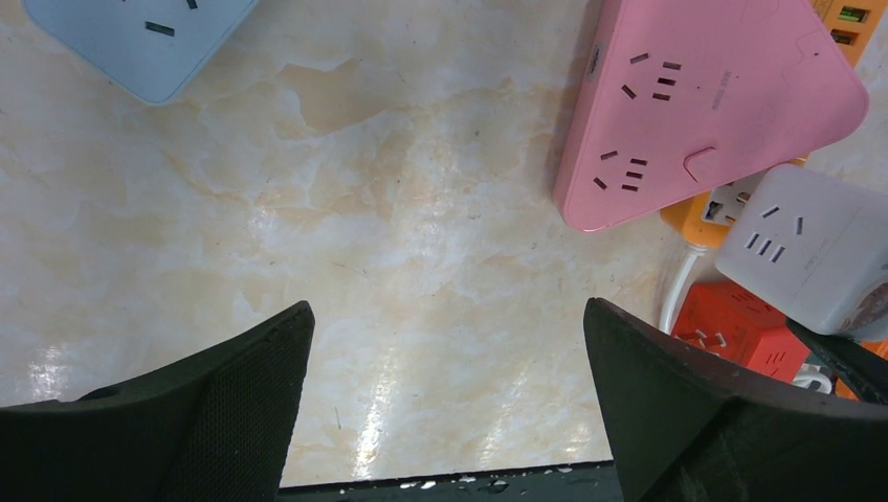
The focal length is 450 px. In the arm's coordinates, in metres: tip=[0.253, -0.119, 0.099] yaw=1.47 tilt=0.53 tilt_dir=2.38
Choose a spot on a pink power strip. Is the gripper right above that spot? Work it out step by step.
Pink power strip: pixel (723, 89)
Going straight down, the gripper lands at: (391, 215)
Offset right in the picture ≈ 0.136 m
Offset up in the picture ≈ 0.061 m
Picture right, in the arm's axes = (cos(yaw), sin(yaw)) = (cos(1.47), sin(1.47)) = (0.101, 0.995)
Picture up, in the arm's axes = (-sin(yaw), cos(yaw)) = (-0.995, 0.101)
Move = offset right × picture right + offset up × picture up = 0.136 × (0.101, 0.995) + 0.061 × (-0.995, 0.101) = (-0.047, 0.141) m
Goal = tip + move = (0.253, -0.119) + (-0.047, 0.141) = (0.206, 0.022) m
Distance to move = √((-0.047)² + 0.141²) = 0.149 m
Lined up (within 0.02 m)? 0.149 ≥ 0.02, so no
